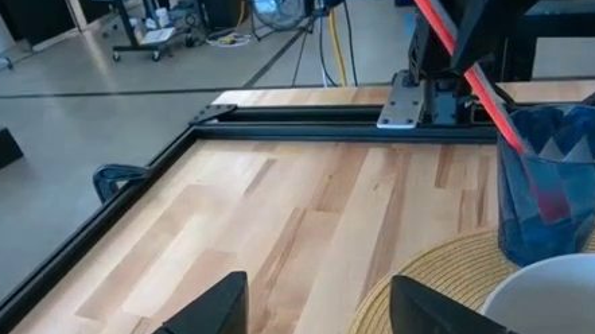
**Question:** Looking down from my wrist, is the blue cup at <560, 173> off to my left? Answer yes or no.
**Answer:** no

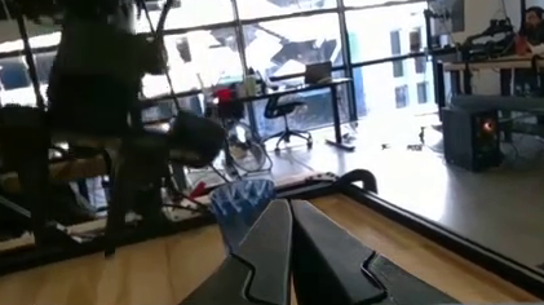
**Question:** Looking down from my wrist, is the cup at <240, 198> off to my left? Answer yes or no.
**Answer:** yes

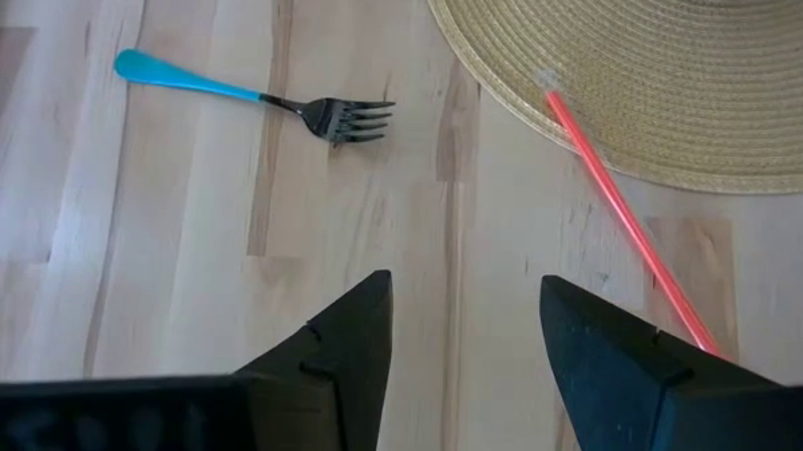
**Question:** Looking down from my wrist, is the thin red stick-like utensil at <622, 213> off to my left? Answer yes or no.
**Answer:** no

